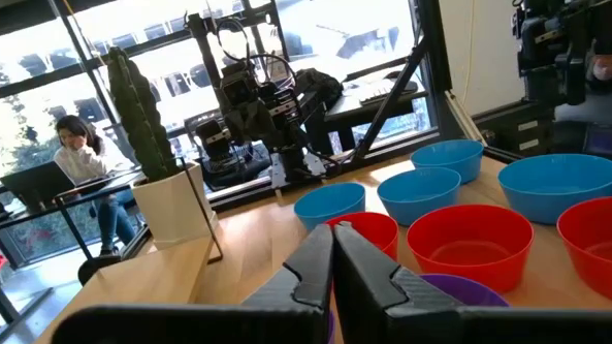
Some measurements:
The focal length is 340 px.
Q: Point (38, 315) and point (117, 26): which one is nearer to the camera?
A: Point (38, 315).
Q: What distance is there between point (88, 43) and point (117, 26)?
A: Roughly 28 centimeters.
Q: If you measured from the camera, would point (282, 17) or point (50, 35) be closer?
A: Point (282, 17).
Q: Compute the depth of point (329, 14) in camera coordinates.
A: Roughly 318 centimeters.
